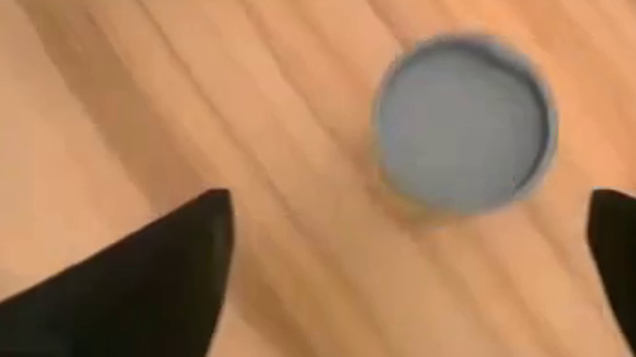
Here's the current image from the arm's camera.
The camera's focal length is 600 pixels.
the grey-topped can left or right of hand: right
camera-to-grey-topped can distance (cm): 21.1
